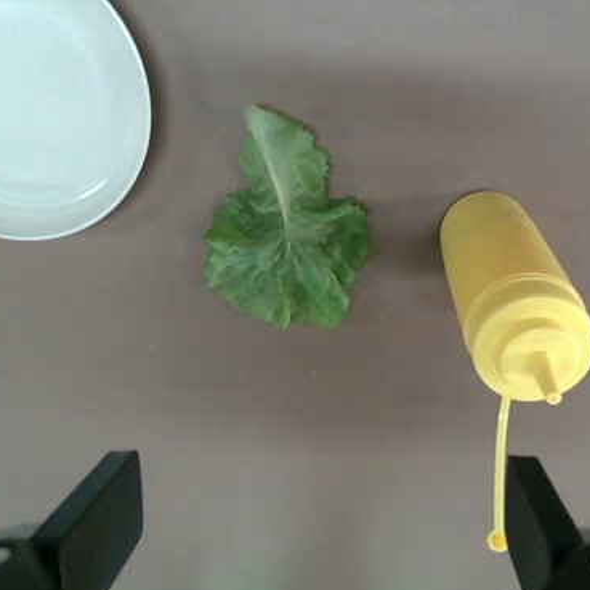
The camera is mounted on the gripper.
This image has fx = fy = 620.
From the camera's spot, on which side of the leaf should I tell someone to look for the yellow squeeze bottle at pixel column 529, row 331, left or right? right
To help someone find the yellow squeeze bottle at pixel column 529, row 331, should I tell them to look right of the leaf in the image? yes
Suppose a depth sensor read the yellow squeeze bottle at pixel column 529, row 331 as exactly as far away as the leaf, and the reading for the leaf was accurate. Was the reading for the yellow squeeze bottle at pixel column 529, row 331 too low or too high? too high
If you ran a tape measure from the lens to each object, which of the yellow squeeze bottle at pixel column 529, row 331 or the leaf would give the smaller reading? the yellow squeeze bottle
